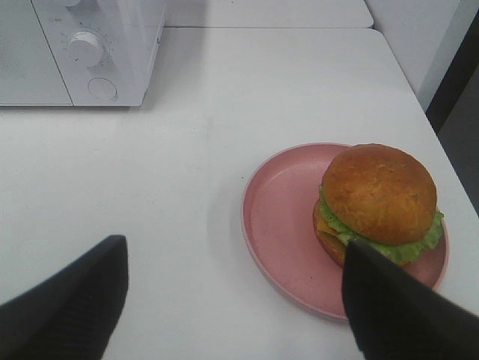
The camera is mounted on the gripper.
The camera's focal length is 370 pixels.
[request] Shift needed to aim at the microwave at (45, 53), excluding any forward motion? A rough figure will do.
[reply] Left 9 in / up 1 in.
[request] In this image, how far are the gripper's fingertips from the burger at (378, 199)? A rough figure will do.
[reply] Roughly 9 in.
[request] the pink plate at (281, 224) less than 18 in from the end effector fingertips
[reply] Yes.
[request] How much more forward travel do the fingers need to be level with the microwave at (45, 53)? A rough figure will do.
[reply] Roughly 14 in.
